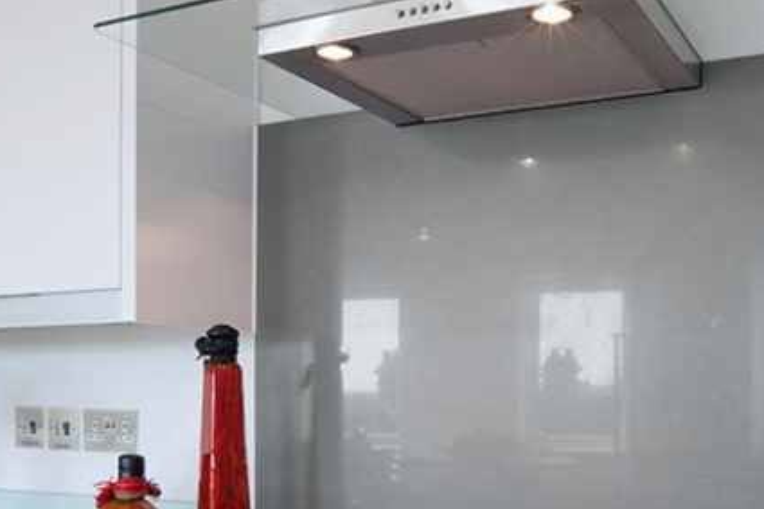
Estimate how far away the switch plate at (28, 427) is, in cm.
222.5
